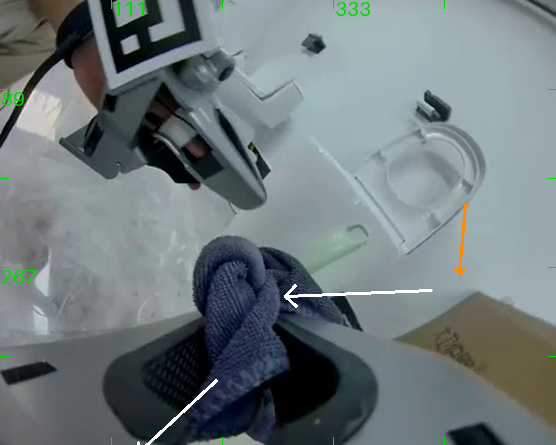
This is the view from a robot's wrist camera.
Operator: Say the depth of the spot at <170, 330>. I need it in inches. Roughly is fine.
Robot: 3 in
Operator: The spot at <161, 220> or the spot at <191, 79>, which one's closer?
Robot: the spot at <191, 79>
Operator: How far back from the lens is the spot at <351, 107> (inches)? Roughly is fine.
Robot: 44 in
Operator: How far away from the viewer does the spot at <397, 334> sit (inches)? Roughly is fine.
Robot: 32 in
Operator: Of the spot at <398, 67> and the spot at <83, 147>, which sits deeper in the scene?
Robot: the spot at <398, 67>
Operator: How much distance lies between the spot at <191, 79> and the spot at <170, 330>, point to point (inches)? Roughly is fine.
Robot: 5 in
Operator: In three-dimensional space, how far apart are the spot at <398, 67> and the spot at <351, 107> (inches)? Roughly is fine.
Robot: 17 in
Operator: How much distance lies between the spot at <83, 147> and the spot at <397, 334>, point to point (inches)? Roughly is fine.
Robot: 46 in
